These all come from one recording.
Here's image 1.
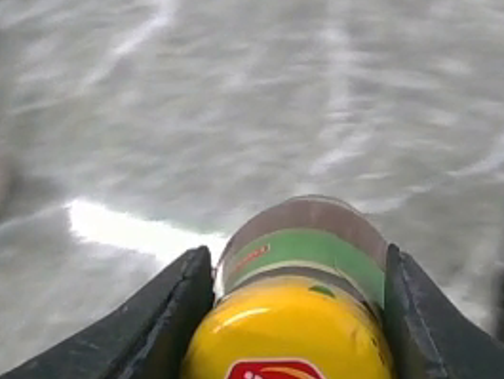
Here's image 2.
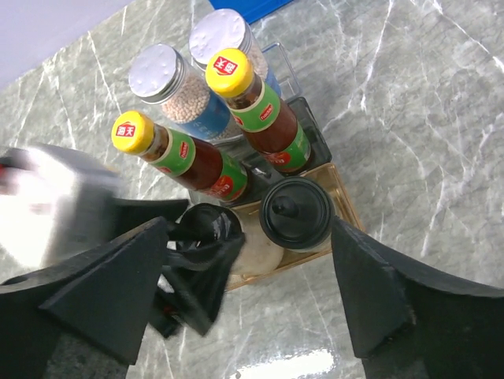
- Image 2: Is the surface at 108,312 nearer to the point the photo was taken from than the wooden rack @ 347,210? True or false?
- True.
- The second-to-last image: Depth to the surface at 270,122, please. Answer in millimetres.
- The depth is 461 mm.
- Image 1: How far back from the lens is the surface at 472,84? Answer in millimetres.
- Maybe 444 mm.
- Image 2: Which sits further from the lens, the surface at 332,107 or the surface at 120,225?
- Looks like the surface at 332,107.
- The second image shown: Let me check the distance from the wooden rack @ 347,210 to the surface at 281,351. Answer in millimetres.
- Around 174 mm, point to point.
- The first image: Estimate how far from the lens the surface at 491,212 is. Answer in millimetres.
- Somewhere near 424 mm.
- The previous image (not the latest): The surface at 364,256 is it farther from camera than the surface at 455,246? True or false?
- False.
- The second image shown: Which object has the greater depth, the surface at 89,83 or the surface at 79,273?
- That's the surface at 89,83.
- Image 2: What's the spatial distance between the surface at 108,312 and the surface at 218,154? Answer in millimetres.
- It comes to 235 mm.
